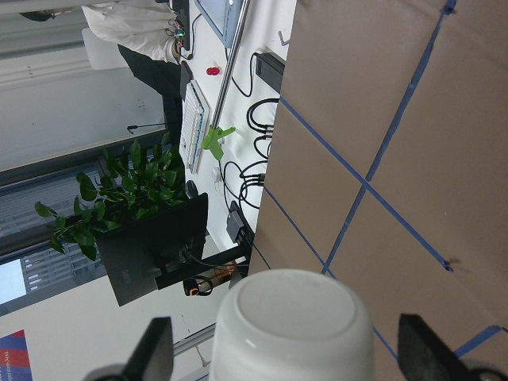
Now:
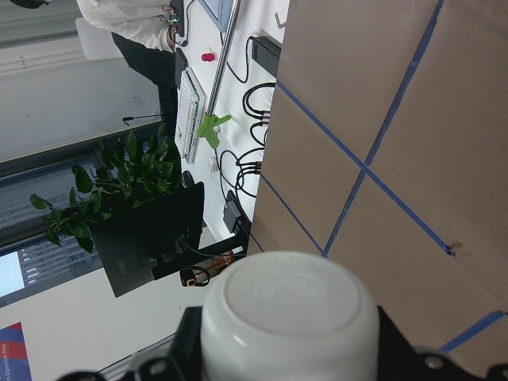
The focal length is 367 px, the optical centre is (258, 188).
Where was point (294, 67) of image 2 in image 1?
[297, 84]
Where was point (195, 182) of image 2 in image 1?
[199, 192]
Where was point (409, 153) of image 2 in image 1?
[408, 171]
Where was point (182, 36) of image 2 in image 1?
[187, 49]
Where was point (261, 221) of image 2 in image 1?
[264, 232]
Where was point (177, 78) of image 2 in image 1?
[182, 90]
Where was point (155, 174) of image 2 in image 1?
[158, 182]
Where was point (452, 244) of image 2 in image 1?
[450, 259]
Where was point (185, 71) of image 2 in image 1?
[190, 84]
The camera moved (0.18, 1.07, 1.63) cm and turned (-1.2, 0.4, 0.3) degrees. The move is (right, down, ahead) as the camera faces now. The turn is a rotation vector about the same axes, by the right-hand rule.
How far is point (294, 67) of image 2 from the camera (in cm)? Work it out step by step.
Same point in image 1: (297, 84)
Lens distortion: small
With the camera's turn undone = (297, 84) rotated by (1.2, -0.4, -0.3) degrees = (294, 76)
Parallax in y = 76 - 67 = 9 px, too small to triangulate
Depth ~ 59.6 cm
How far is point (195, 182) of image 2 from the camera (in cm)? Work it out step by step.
Same point in image 1: (199, 192)
Lens distortion: small
With the camera's turn undone = (199, 192) rotated by (1.2, -0.4, -0.3) degrees = (196, 185)
Parallax in y = 185 - 182 = 3 px, too small to triangulate
Depth ~ 155.8 cm
